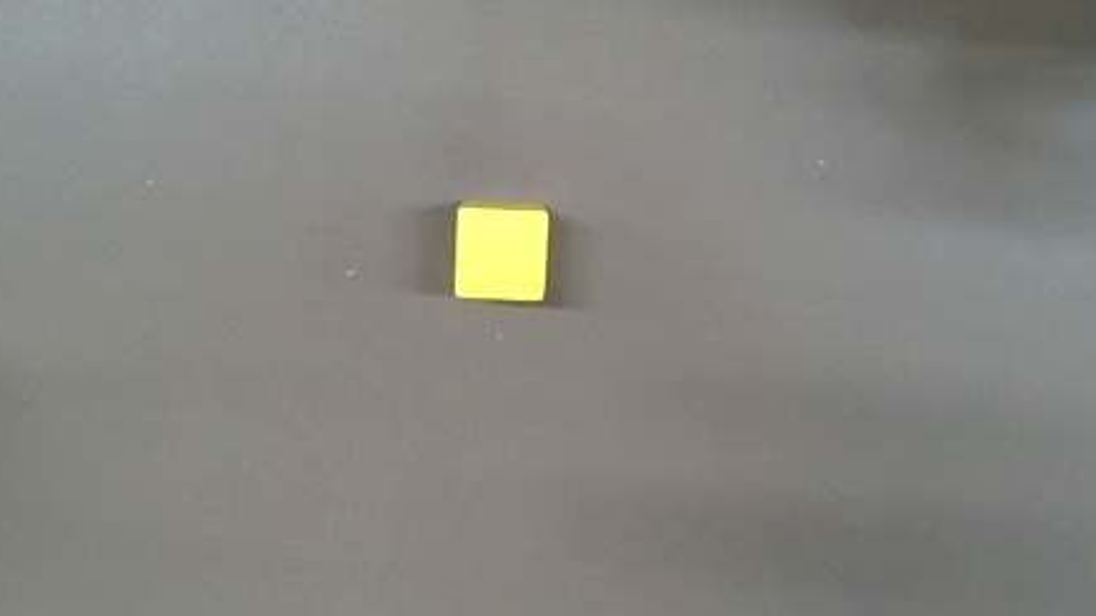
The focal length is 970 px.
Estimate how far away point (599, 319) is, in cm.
58.4
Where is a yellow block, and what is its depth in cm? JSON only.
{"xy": [501, 239], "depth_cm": 53.6}
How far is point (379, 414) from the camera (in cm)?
59.8
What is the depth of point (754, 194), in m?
0.567
